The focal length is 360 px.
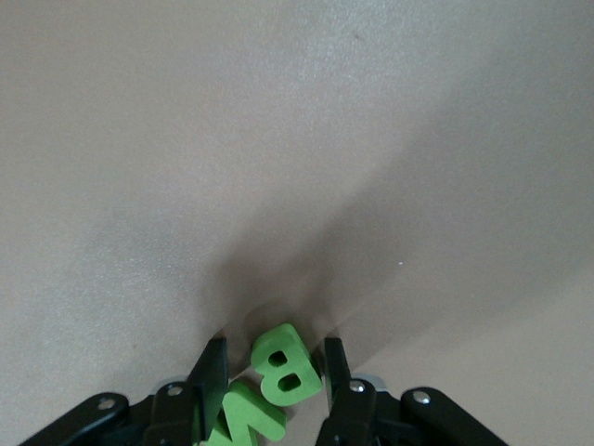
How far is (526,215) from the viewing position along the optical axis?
0.145m

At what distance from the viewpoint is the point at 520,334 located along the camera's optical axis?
155 millimetres

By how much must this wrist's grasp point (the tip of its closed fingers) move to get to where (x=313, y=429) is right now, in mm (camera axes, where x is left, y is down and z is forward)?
(-17, 35, 0)

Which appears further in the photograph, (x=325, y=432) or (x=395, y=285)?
(x=395, y=285)

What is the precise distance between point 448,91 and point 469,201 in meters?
0.044

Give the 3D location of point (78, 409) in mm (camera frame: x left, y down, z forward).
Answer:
(64, 54, 104)

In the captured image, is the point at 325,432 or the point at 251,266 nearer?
the point at 325,432

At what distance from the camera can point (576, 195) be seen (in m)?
0.144

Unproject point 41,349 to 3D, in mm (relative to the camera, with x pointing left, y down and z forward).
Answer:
(114, 56, 158)

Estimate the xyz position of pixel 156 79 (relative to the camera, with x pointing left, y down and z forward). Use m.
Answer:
(0.055, -0.056, 0.137)

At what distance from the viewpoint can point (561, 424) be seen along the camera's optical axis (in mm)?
163

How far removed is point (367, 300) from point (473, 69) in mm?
100

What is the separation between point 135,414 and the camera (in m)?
0.109

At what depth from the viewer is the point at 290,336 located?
0.145 meters

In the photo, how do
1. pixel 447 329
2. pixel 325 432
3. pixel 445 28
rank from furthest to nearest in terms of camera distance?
1. pixel 447 329
2. pixel 445 28
3. pixel 325 432

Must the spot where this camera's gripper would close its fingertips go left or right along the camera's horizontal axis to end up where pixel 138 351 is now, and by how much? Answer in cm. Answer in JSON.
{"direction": "left", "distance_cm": 6.0}

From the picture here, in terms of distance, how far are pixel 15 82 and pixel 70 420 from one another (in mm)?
125

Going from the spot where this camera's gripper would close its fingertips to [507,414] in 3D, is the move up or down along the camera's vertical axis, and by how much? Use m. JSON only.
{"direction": "down", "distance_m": 0.027}

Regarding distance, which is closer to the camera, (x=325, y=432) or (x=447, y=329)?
(x=325, y=432)

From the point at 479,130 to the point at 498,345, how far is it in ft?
0.303

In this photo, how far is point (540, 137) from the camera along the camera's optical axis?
0.459ft

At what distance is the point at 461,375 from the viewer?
15.9 centimetres

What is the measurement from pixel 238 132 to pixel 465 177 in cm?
9.2

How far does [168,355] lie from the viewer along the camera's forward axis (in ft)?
0.517

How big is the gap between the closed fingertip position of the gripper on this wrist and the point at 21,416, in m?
0.120

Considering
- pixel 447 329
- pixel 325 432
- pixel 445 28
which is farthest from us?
pixel 447 329

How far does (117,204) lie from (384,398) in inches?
4.89
